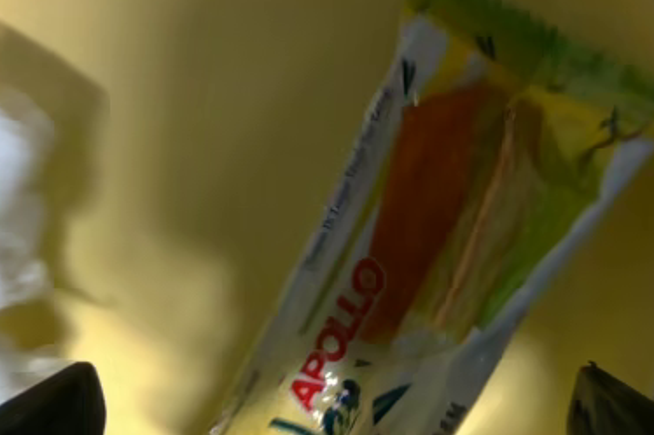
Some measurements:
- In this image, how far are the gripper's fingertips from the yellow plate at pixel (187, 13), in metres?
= 0.092
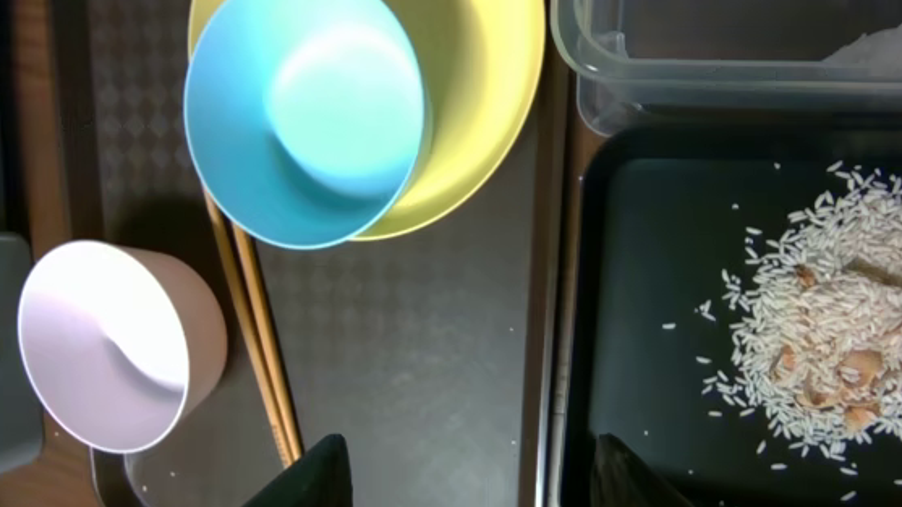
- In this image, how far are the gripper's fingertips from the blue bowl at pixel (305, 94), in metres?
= 0.242
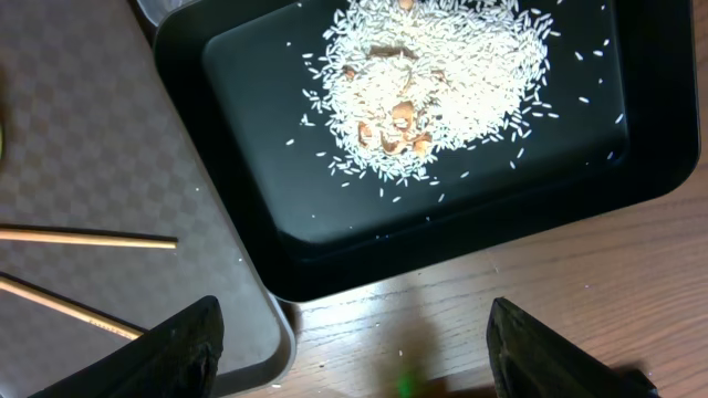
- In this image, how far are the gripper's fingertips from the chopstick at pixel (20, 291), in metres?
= 0.332
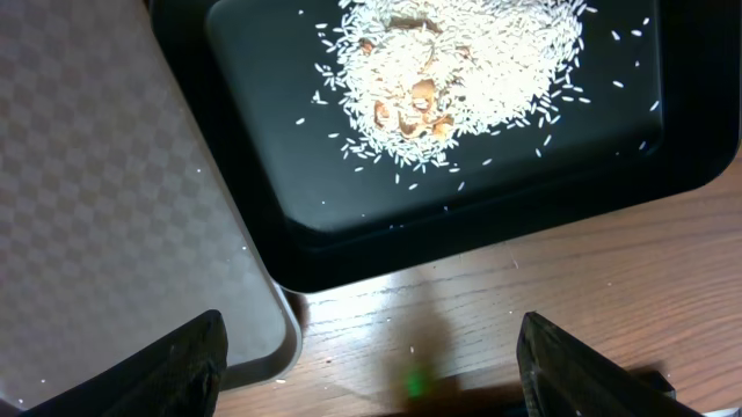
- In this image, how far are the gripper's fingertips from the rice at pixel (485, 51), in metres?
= 0.188
